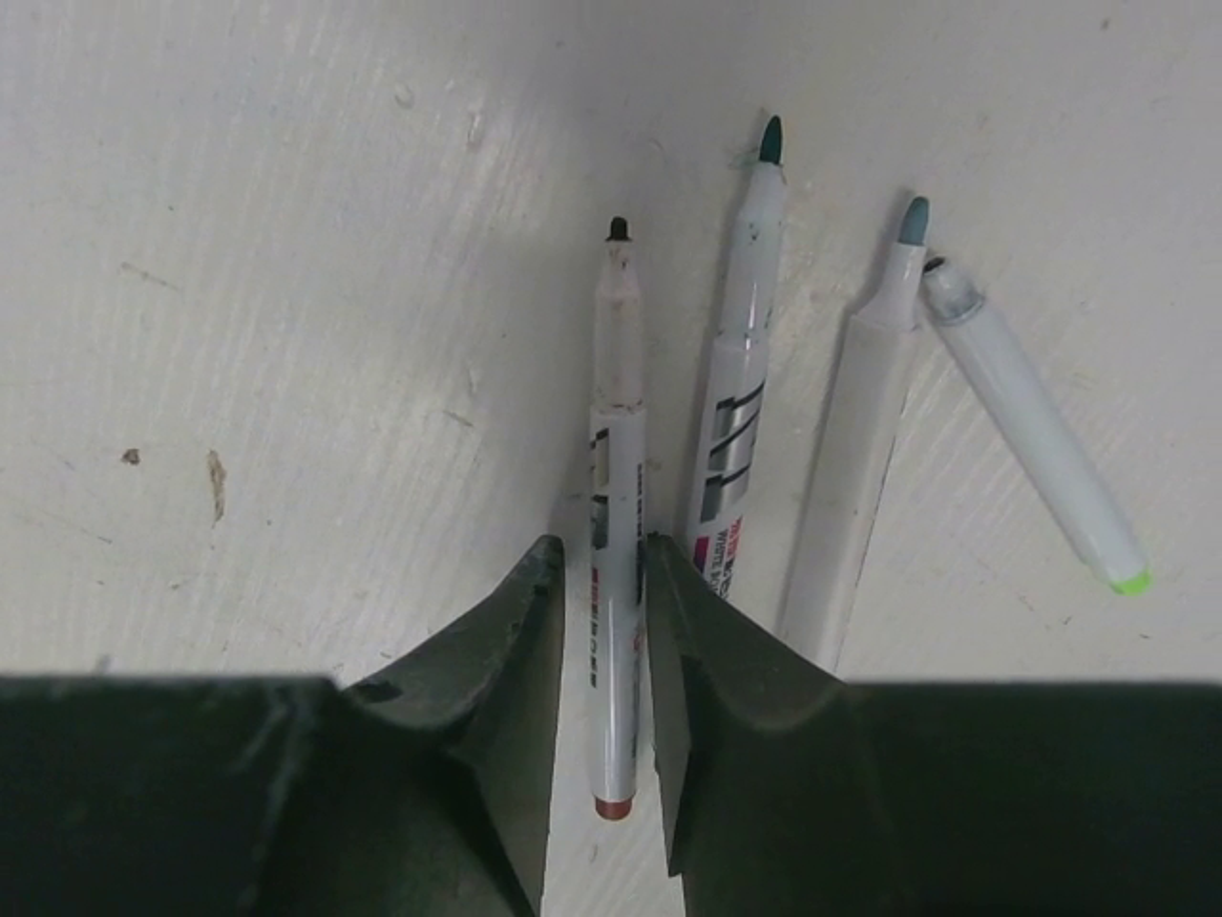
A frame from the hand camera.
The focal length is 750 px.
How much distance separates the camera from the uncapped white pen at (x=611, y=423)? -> It's 131 mm away.
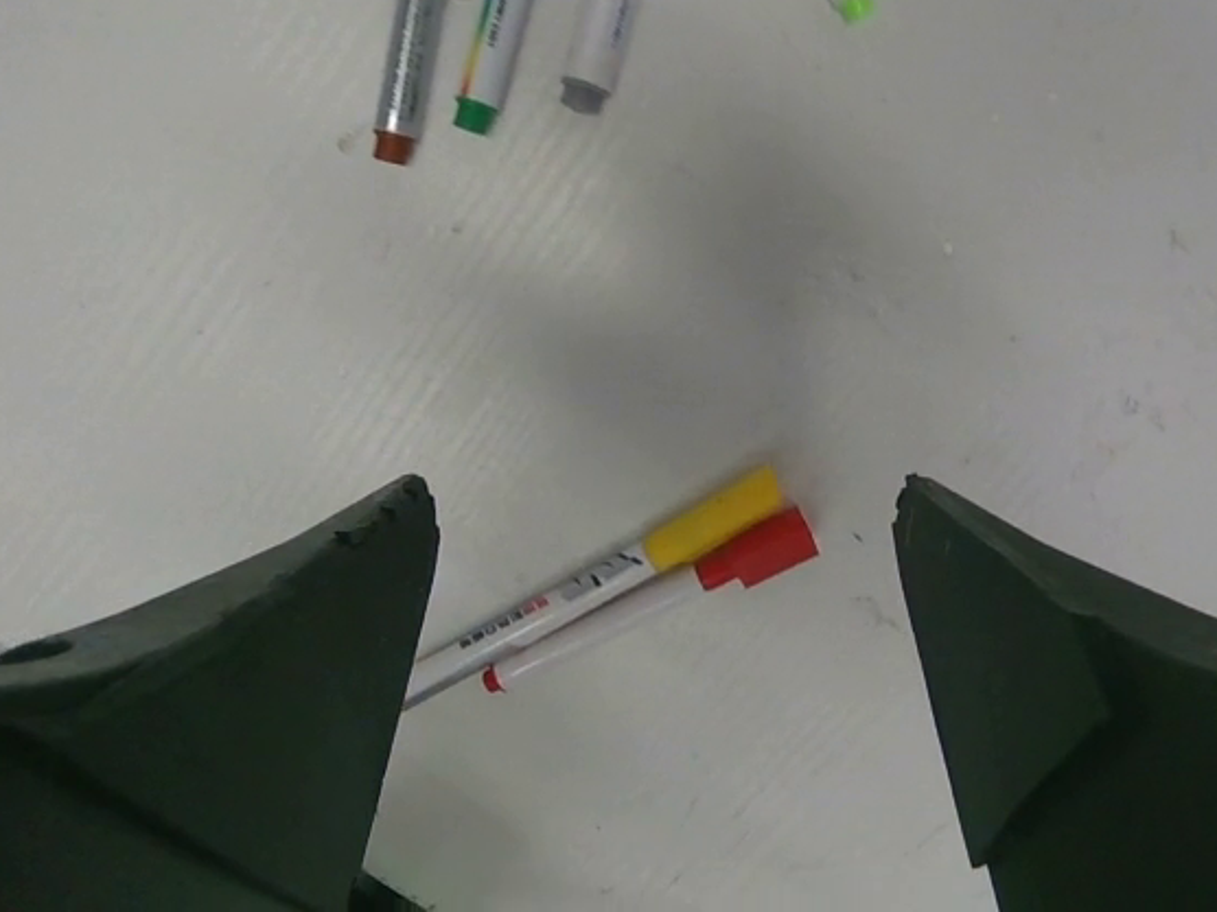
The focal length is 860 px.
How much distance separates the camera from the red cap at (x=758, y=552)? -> It's 234 mm away.
